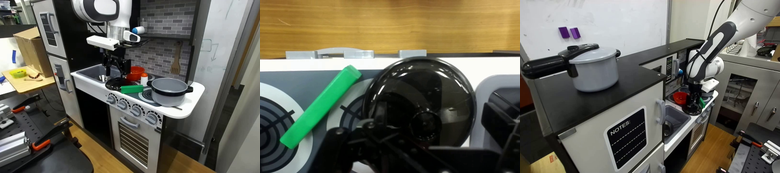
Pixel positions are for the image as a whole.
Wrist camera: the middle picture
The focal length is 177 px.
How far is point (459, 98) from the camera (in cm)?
18.1
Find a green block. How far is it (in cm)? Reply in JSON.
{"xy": [320, 107], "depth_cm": 16.2}
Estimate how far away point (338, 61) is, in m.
0.177
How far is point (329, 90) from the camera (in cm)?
16.0
